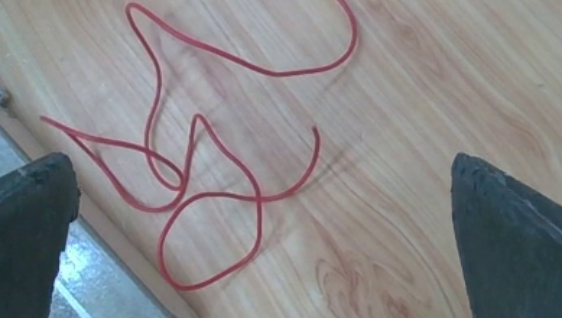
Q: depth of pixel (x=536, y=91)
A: 9.5in
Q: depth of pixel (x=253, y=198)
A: 10.2in
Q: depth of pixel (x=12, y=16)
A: 11.7in
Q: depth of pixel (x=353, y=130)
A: 10.0in
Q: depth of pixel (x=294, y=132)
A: 10.2in
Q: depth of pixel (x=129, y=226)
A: 10.7in
